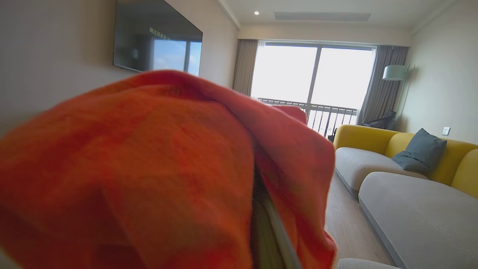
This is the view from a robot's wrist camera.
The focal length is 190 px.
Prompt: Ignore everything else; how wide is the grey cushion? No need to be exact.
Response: Best guess: 0.3 m.

